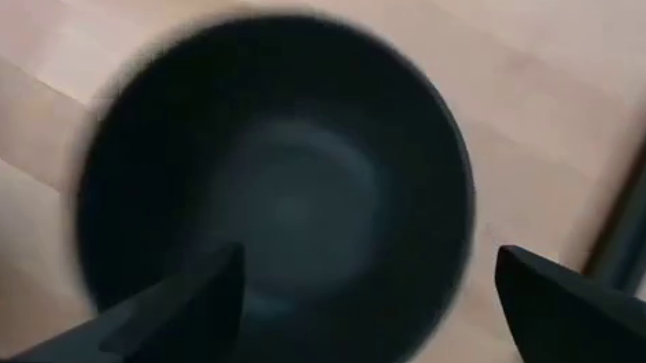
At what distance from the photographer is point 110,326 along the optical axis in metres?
0.068

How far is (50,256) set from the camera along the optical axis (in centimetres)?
24.2

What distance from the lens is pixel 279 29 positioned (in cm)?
19.7

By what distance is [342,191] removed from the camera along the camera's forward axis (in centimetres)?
23.7

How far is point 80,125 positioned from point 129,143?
0.255 ft

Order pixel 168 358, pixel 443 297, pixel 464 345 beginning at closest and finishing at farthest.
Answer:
pixel 168 358, pixel 443 297, pixel 464 345

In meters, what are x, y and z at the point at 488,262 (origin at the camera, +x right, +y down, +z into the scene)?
(0.087, 0.042, 0.227)

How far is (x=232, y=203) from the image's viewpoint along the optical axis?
0.240 meters

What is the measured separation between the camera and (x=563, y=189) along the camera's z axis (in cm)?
23.0

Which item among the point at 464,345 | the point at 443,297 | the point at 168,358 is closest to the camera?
the point at 168,358

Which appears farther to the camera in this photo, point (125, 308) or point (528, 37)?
point (528, 37)

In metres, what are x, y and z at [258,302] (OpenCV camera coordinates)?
(-0.033, 0.063, 0.230)

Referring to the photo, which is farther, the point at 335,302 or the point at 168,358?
the point at 335,302

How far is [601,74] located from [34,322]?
1.093 feet

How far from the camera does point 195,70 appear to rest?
0.654ft

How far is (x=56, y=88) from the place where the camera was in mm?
255

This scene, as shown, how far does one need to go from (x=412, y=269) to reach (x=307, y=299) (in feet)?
0.189

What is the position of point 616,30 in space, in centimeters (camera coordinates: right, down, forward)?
(16.2, -8.3, 23.9)

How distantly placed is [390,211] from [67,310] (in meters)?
0.179

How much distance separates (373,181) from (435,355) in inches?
3.74

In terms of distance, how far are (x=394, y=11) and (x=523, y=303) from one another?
0.641 feet

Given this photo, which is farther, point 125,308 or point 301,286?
point 301,286

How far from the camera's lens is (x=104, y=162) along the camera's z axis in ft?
0.612
